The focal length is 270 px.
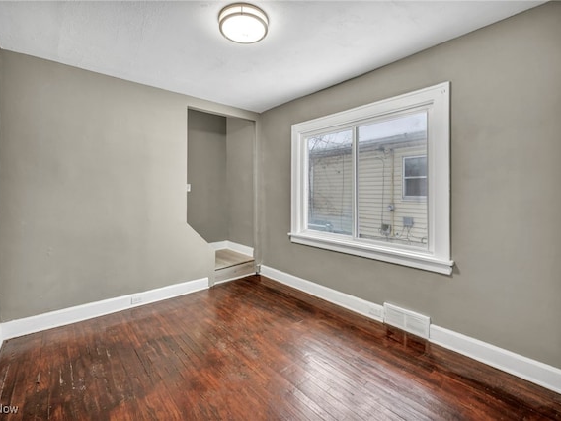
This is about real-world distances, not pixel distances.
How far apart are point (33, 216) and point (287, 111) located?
3085 mm

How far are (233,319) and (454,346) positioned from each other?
1999mm

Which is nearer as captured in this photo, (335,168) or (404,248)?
(404,248)

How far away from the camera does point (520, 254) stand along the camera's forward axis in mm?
1945

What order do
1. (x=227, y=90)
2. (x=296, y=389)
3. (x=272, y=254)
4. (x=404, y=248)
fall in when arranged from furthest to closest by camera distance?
(x=272, y=254) > (x=227, y=90) > (x=404, y=248) > (x=296, y=389)

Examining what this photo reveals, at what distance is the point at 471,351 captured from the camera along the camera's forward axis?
2146 mm

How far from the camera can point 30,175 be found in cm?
250

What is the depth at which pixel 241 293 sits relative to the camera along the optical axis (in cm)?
352

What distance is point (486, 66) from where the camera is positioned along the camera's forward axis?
207cm

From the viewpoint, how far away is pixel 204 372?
78.0 inches

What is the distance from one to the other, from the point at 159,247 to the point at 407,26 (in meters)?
3.29

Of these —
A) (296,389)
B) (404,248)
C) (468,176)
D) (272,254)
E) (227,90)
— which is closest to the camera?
(296,389)

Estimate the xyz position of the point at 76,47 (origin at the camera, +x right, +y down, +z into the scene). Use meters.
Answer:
(-1.78, -1.42, 2.36)

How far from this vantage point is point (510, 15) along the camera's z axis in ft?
6.36

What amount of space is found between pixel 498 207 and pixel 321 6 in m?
1.93

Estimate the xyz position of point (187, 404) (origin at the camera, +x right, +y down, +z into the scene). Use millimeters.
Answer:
(-577, 1200, 1675)

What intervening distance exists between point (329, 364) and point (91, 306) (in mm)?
2450

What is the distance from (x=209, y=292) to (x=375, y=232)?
2203 mm

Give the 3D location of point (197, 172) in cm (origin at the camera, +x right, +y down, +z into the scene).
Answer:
(-146, -67, 474)

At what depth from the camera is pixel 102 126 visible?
2.88 meters

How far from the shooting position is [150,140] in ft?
10.5

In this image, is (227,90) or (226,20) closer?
(226,20)

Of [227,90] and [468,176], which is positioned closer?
[468,176]
